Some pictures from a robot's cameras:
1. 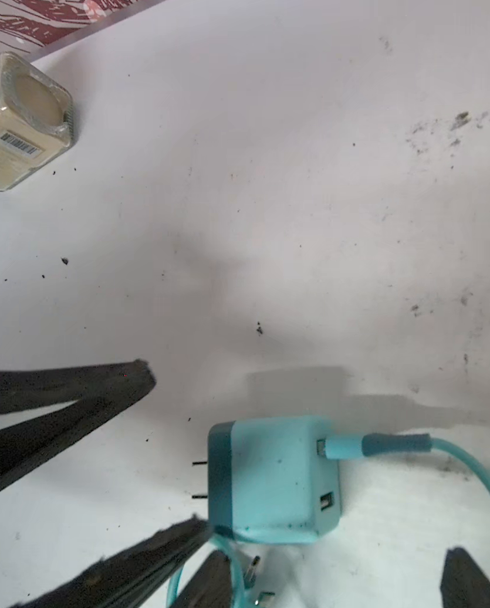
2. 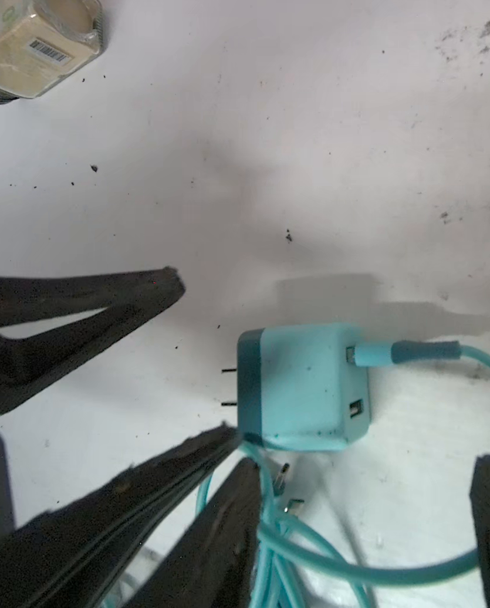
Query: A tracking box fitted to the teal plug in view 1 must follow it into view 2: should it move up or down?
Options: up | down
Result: up
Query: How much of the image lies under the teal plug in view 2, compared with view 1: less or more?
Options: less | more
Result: more
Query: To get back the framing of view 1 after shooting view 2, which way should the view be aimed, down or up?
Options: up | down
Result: up
